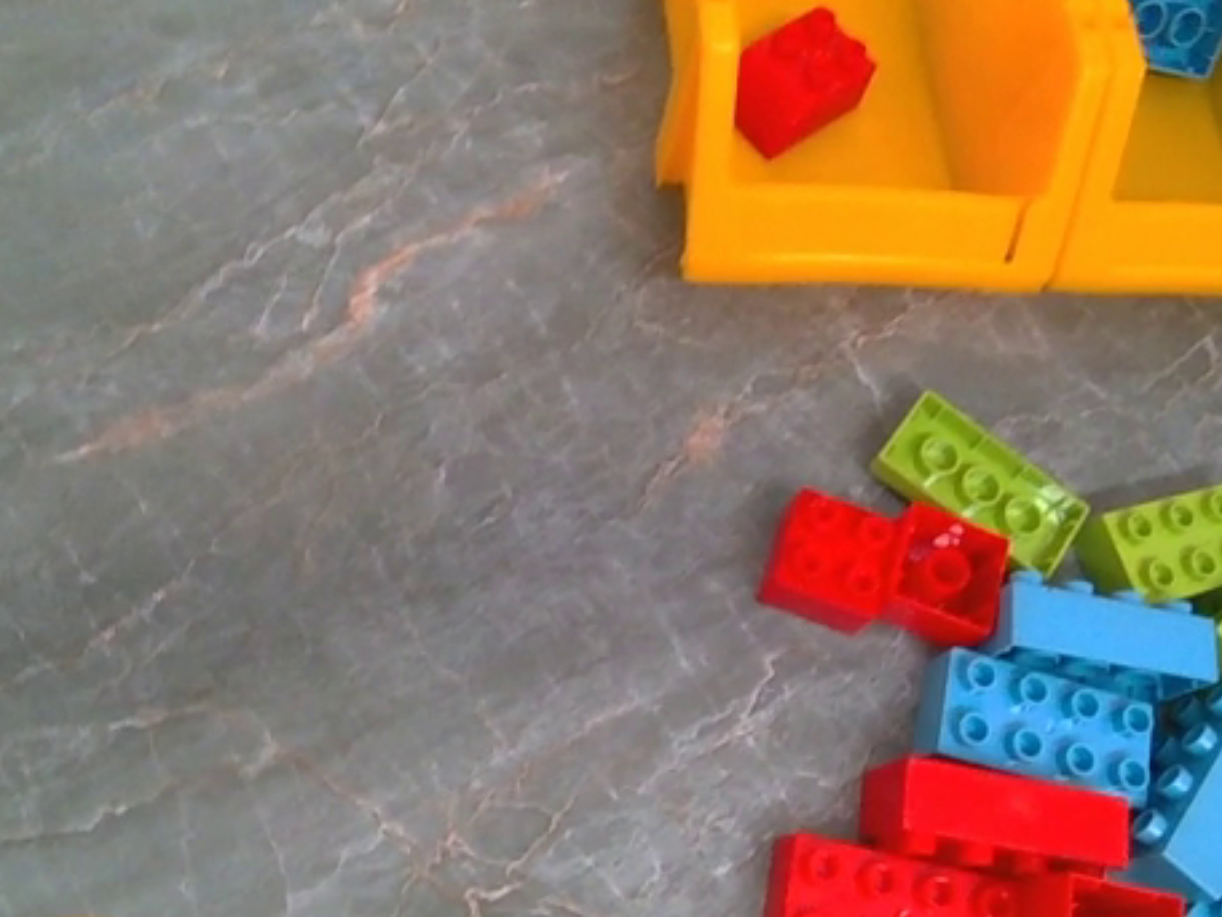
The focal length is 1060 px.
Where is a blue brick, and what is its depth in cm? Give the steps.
Position in the image: (992, 714)
Endpoints: (923, 696), (1150, 750)
Size in pixels = sqrt((1150 - 923)^2 + (750 - 696)^2) = 233 px
Actual size ≈ 6.7 cm
Depth = focal length * actual size / size in pixels = 1060 * 6.7 / 233 = 30.5 cm
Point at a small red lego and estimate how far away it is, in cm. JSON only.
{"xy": [856, 910], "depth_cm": 27.3}
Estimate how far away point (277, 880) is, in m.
0.27
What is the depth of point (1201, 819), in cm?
28.4
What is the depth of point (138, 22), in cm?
34.3
